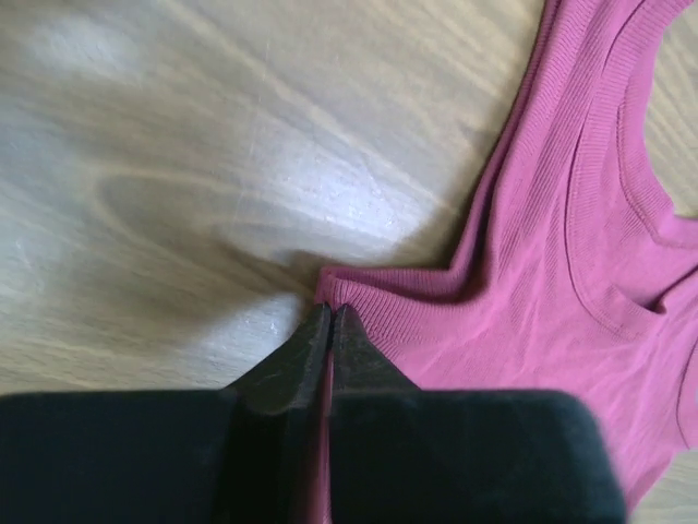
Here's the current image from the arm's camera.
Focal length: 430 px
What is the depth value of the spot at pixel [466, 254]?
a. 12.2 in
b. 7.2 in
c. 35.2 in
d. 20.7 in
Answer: b
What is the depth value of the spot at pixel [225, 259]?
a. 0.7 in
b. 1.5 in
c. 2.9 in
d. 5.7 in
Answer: d
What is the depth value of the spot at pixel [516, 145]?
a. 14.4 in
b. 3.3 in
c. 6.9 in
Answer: c
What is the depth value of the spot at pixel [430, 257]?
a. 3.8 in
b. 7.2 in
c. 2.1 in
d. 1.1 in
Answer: b
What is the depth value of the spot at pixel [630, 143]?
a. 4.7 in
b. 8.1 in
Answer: b
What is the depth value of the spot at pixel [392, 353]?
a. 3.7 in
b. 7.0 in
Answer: b
